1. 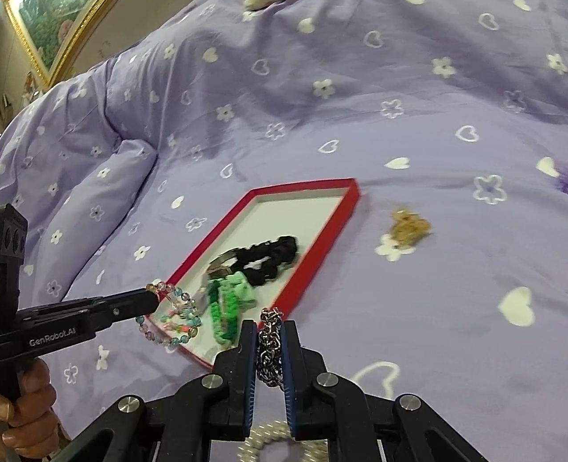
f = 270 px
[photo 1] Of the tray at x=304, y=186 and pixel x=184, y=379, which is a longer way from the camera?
The tray at x=304, y=186
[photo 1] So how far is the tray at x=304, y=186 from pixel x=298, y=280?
About 7.5 in
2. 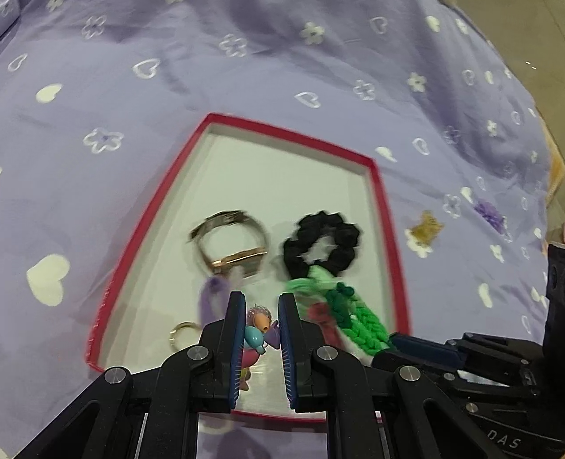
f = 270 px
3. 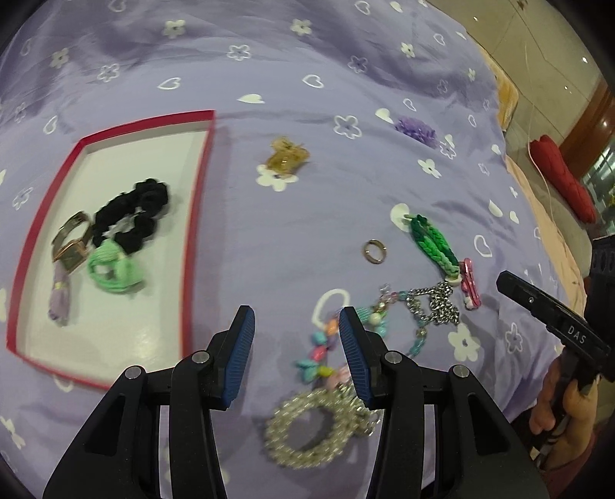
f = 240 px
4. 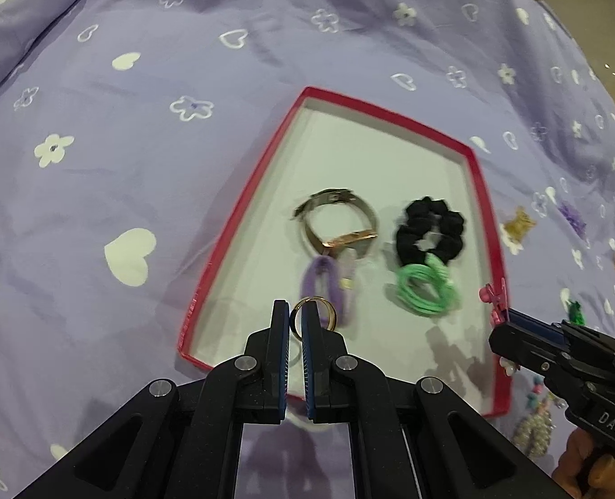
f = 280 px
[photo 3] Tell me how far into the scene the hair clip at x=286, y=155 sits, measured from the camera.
About 9.0 in
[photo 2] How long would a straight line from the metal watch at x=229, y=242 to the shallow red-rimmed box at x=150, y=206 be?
About 2.8 in
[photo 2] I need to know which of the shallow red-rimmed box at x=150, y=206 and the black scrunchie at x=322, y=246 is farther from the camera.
The black scrunchie
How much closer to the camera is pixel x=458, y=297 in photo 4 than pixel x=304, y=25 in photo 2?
6.6 in
